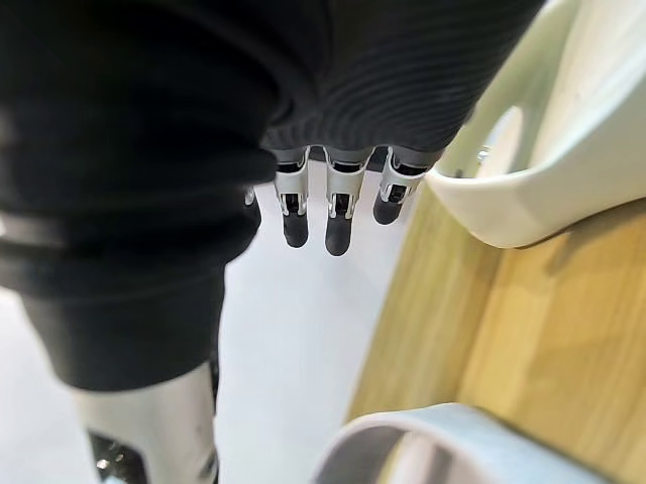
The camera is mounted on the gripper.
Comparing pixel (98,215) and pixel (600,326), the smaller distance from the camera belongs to pixel (98,215).
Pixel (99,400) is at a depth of 0.06 metres.
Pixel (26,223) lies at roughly 0.04 metres from the camera.
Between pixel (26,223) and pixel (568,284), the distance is 0.12 metres.
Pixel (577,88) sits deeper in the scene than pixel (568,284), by 0.03 metres.
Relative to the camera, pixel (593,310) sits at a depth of 0.07 metres.
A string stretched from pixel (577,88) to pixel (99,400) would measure 0.17 metres.
